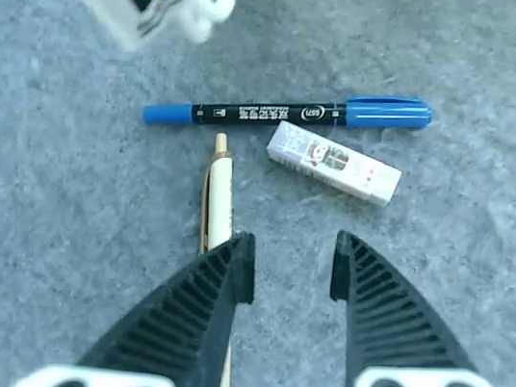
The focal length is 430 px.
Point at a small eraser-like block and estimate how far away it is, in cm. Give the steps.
Position in the image: (297, 147)
Edge pixels: (272, 137), (394, 190)
Span in the image = √((394 − 272)² + (190 − 137)²) = 133 px
True span ≈ 6.0 cm
Depth = focal length × true span / span in the image = 430 × 6.0 / 133 = 19.4 cm
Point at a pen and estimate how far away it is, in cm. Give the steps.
Position in the image: (362, 111)
Edge pixels: (144, 107), (431, 113)
Span in the image = √((431 − 144)² + (113 − 107)²) = 287 px
True span ≈ 14.1 cm
Depth = focal length × true span / span in the image = 430 × 14.1 / 287 = 21.1 cm
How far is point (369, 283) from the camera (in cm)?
10.4
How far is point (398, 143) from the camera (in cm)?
21.4
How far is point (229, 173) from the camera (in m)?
0.208
